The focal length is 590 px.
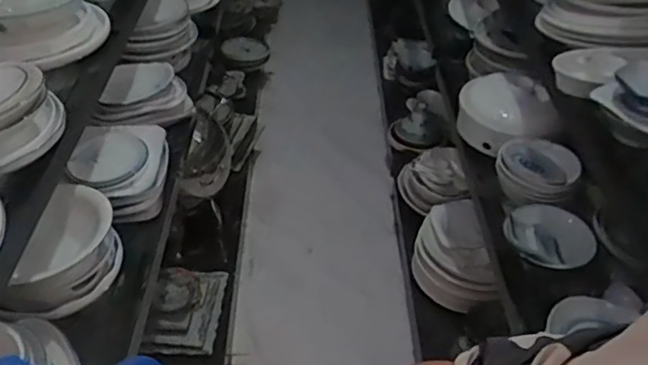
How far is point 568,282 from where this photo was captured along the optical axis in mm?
1488

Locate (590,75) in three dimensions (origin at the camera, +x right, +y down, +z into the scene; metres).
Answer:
(0.537, -0.215, 1.189)

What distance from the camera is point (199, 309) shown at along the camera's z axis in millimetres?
1798

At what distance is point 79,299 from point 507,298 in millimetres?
1009

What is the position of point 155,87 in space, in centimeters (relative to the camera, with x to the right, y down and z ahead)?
(-50.1, -28.3, 175.1)

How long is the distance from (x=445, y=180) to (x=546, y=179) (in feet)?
2.287

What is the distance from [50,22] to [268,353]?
1589 millimetres

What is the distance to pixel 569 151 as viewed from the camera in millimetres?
1353

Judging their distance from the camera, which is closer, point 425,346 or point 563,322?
point 563,322

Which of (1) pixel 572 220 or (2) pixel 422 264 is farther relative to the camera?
(2) pixel 422 264

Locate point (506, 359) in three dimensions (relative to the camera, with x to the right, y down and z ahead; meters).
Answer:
(0.134, 0.130, 0.434)

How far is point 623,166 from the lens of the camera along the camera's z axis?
106.5cm

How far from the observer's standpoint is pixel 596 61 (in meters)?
1.165

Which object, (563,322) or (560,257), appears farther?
(560,257)

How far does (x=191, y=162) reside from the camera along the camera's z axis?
1.929 meters

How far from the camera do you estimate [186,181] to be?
1913 mm

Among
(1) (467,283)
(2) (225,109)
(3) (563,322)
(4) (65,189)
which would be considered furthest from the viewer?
(2) (225,109)

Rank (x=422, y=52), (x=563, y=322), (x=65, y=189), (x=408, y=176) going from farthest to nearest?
(x=422, y=52), (x=408, y=176), (x=65, y=189), (x=563, y=322)

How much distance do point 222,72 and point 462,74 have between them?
1.331 metres

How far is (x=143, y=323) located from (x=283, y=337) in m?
0.797

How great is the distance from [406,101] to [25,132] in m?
1.817

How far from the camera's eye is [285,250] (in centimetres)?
219.7

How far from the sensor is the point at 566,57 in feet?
3.798
